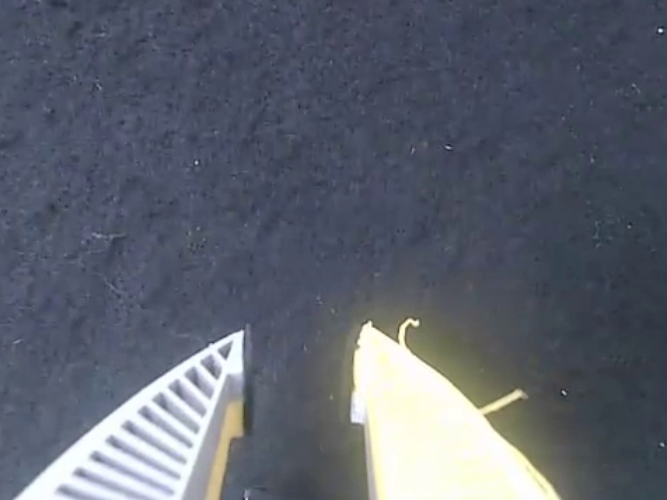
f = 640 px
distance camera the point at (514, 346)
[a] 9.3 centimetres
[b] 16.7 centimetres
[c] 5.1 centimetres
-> [b]
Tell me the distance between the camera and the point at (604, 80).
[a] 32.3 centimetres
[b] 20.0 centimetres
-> [b]
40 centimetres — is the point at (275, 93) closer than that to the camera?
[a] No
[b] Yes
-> [b]
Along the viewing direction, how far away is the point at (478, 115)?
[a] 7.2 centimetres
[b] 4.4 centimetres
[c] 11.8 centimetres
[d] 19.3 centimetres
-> [d]
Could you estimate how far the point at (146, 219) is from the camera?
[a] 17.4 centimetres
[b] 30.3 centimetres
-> [a]
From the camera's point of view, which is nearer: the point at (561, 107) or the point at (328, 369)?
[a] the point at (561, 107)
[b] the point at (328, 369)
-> [b]
